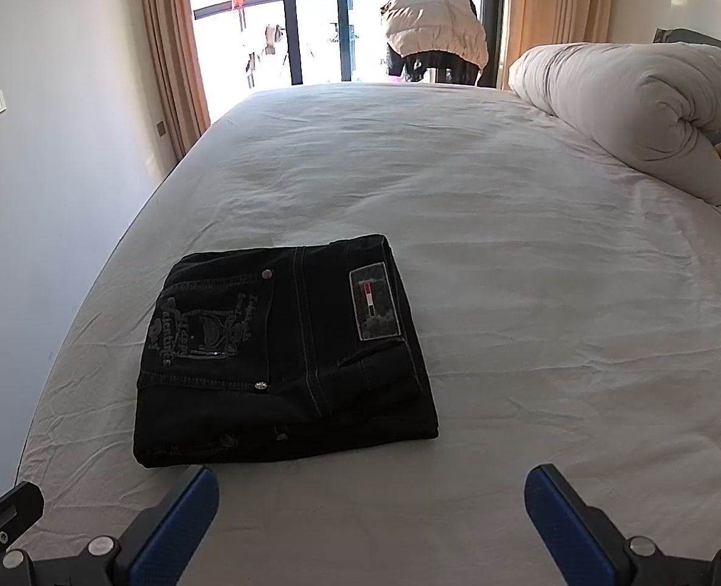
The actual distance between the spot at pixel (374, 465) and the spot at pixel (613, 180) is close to 0.790 metres.
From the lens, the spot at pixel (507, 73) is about 1.818 metres away.
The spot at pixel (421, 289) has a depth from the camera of 0.405 metres.
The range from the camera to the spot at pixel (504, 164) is 0.668 metres.
